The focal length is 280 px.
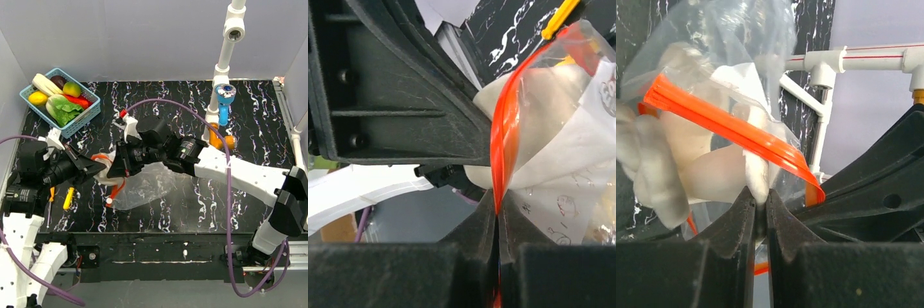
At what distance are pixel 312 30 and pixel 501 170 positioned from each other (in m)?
0.092

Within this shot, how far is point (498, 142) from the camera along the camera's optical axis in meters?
0.119

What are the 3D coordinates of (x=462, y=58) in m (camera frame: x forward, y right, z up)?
(0.566, 0.002, 0.188)

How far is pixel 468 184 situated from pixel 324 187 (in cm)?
18.9

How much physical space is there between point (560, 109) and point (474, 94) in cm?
4.0

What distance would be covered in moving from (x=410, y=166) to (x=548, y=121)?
10.90 inches

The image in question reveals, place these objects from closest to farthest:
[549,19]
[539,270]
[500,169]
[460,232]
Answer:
1. [539,270]
2. [460,232]
3. [500,169]
4. [549,19]

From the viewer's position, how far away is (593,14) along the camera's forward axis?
0.353m

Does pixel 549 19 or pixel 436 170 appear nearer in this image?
pixel 436 170

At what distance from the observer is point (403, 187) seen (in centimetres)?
38.5

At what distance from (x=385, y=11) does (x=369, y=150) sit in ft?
0.207

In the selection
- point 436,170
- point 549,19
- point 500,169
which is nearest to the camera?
point 500,169

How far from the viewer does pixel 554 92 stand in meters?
0.122

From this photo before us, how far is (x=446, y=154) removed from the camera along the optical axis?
135 millimetres

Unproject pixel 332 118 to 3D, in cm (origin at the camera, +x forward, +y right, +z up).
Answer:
(13.1, -5.6, 1.6)

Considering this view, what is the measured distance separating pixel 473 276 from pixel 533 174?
0.084 meters

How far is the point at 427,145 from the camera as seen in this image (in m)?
0.137

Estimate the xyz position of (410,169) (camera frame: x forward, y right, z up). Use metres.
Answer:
(0.377, -0.065, -0.020)

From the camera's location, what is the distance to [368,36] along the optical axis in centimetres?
12.7

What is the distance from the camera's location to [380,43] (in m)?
0.127

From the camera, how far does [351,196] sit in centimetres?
38.1

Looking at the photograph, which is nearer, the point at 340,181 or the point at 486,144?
the point at 486,144

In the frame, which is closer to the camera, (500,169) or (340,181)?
(500,169)
